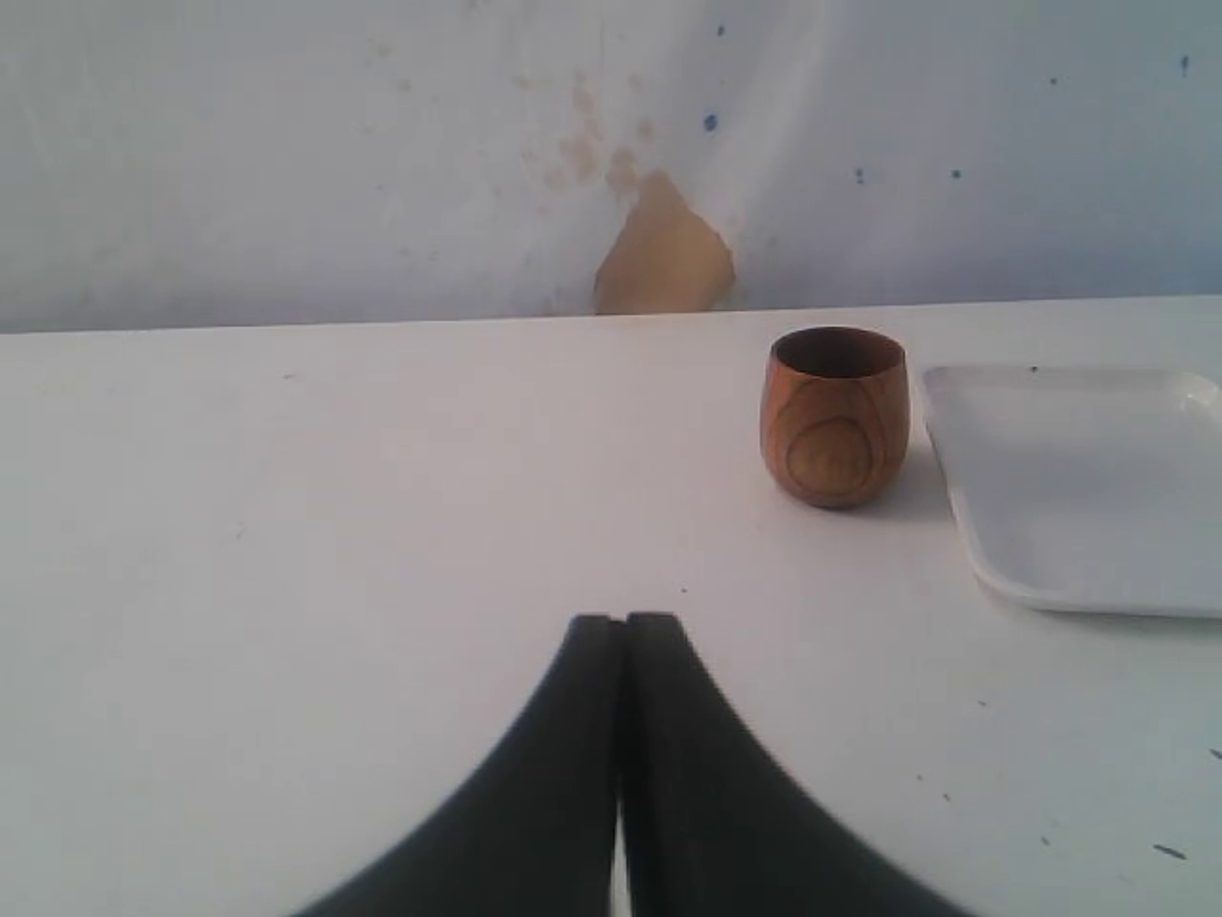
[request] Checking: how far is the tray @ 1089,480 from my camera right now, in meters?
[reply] 0.490 m.
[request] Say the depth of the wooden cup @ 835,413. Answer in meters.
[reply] 0.453 m.
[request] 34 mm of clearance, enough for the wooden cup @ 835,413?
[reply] Nope.
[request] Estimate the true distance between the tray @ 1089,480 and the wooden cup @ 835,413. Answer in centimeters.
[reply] 14.8 cm.
